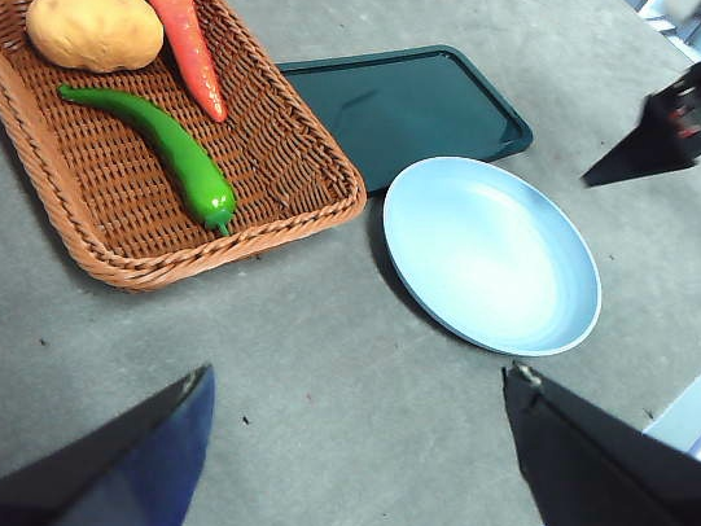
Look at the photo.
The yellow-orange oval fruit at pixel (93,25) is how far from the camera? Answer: Roughly 41.7 cm from the viewpoint.
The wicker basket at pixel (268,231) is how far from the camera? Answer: Roughly 35.7 cm from the viewpoint.
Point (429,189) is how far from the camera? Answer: Roughly 51.4 cm from the viewpoint.
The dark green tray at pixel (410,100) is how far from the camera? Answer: Roughly 59.5 cm from the viewpoint.
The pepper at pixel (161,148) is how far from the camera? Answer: Roughly 40.7 cm from the viewpoint.
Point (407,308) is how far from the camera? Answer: Roughly 44.3 cm from the viewpoint.
